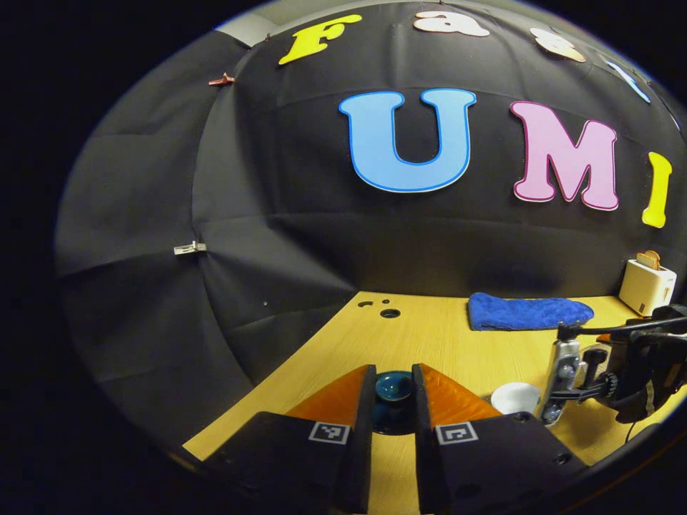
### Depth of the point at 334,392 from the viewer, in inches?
4.0 in or so.

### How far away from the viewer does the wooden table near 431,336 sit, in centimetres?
Somewhere near 48.6 cm.

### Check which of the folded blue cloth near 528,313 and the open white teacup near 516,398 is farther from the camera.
My answer is the folded blue cloth.

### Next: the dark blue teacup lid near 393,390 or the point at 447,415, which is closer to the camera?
The point at 447,415, I think.

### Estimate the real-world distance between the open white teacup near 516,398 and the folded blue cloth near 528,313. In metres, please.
Best guess: 0.373 m.

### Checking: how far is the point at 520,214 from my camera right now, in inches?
I'd say 17.8 in.

